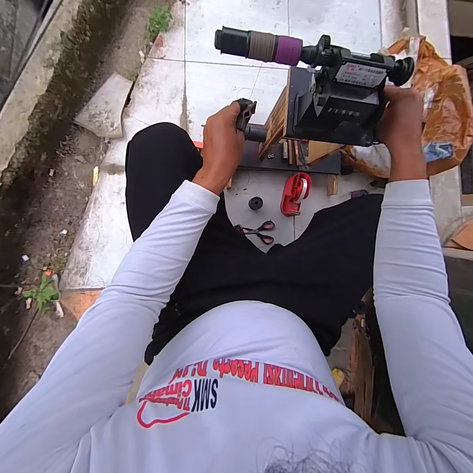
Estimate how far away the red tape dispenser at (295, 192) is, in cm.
82.9
